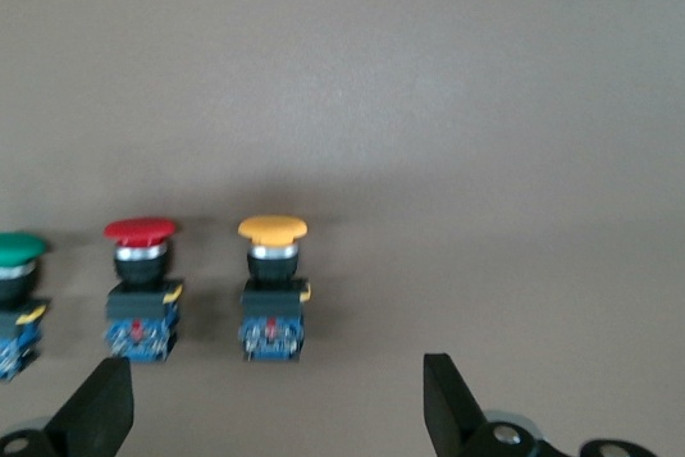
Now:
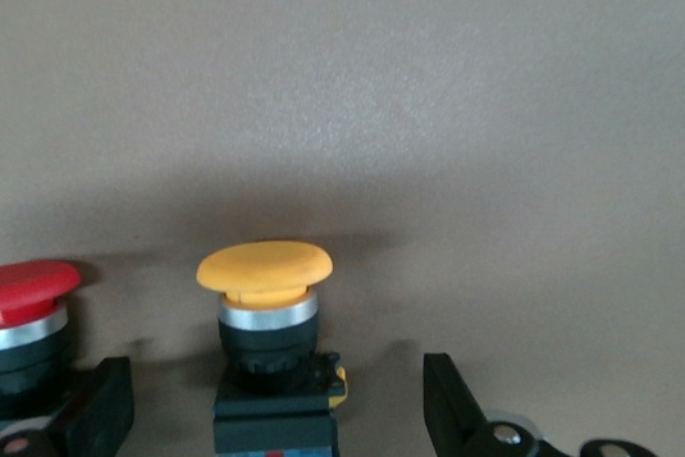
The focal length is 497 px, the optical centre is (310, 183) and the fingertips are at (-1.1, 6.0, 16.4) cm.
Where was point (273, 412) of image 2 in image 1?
[272, 299]
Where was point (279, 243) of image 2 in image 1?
[282, 216]
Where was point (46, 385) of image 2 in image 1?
[153, 282]
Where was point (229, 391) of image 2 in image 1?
[250, 287]
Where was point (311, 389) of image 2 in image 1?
[292, 290]
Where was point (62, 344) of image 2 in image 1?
[164, 261]
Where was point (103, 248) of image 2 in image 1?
[185, 213]
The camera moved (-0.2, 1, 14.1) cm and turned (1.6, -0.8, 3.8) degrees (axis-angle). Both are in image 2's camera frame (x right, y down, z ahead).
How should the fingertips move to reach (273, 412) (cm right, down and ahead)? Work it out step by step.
Same point in image 1: (272, 299)
Lens distortion: small
Corrected for the turn = (272, 299) rotated by (-1.6, 0.8, -3.8) degrees = (287, 316)
Parallax in y = 316 - 412 = -96 px
Pixels from centre = 316 - 183 = 133 px
Depth = (focal length · move down - pixels from centre · move ahead) / parallax = (497 · 1 - 133 · 14.1) / (-96) = (497 - 1875.3) / (-96) = -1378.3 / (-96) = 14.4 cm
Right of the camera = (x - centre x) · depth / focal length = (273 - 310) · 14.4 / 497 = -1.1 cm
Down from the camera = (y - centre y) · depth / focal length = (412 - 183) · 14.4 / 497 = 6.6 cm
From the fingertips = (right, down, depth) - fingertips = (-1.1, 6.6, 14.4) - (-1.1, 6.0, 16.4) = (0.0, 0.6, -2.0) cm
Between the fingers? yes
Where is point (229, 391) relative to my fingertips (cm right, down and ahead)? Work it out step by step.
Same point in image 1: (250, 287)
Lens distortion: small
Corrected for the turn = (250, 287) rotated by (-1.6, 0.8, -3.8) degrees = (264, 305)
Parallax in y = 305 - 391 = -86 px
Pixels from centre = 305 - 183 = 122 px
Depth = (focal length · move down - pixels from centre · move ahead) / parallax = (497 · 1 - 122 · 14.1) / (-86) = (497 - 1720.2) / (-86) = -1223.2 / (-86) = 14.2 cm
Right of the camera = (x - centre x) · depth / focal length = (229 - 310) · 14.2 / 497 = -2.3 cm
Down from the camera = (y - centre y) · depth / focal length = (391 - 183) · 14.2 / 497 = 5.9 cm
From the fingertips = (right, down, depth) - fingertips = (-2.3, 5.9, 14.2) - (-1.1, 6.0, 16.4) = (-1.2, -0.1, -2.2) cm
Between the fingers? yes
